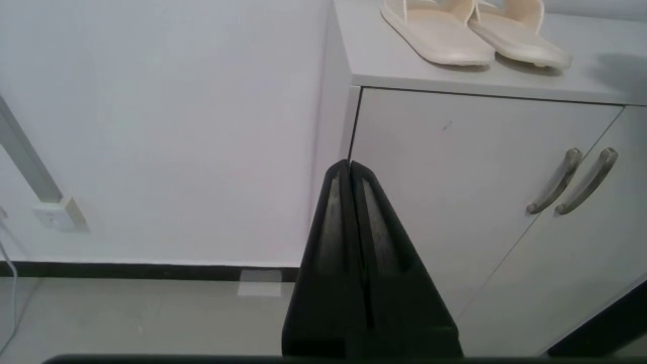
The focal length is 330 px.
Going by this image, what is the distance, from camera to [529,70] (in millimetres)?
245

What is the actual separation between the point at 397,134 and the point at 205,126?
1.234 ft

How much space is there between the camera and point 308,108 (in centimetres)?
51.3

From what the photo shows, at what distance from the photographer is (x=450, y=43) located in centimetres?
23.5

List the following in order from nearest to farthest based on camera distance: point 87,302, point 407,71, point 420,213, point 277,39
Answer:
point 407,71
point 420,213
point 277,39
point 87,302

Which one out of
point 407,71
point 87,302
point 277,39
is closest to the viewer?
point 407,71

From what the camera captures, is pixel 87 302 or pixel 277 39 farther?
pixel 87 302

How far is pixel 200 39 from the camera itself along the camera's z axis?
44.0 cm

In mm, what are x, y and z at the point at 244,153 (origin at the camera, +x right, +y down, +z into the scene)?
(-135, -58, 568)

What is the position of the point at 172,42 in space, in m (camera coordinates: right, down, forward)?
(-0.202, -0.194, 0.441)

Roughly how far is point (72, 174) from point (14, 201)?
5.92 inches

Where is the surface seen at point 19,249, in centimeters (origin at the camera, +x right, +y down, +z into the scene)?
(-66.4, 13.6, 71.7)

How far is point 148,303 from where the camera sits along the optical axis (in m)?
0.753

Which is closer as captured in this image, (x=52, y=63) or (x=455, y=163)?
(x=455, y=163)

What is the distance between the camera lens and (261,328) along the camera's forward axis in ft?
2.435

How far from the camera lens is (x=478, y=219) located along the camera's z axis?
1.087 feet

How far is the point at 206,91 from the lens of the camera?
1.604 feet

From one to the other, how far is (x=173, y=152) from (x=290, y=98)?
227mm

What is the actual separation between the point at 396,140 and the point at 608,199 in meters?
0.236

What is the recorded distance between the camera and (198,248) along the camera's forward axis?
28.99 inches

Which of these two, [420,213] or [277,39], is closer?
[420,213]

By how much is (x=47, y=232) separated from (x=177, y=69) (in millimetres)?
503

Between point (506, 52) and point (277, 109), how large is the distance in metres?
0.341
